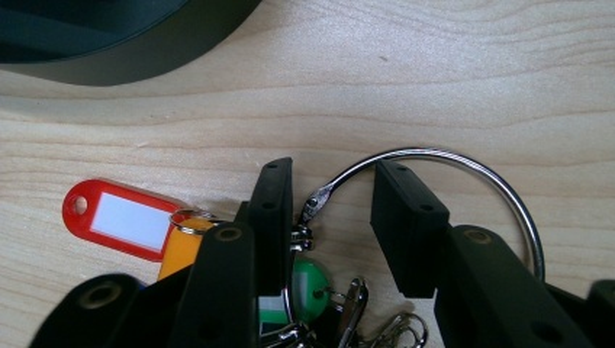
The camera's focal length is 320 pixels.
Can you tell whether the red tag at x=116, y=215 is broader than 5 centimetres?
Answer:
nope
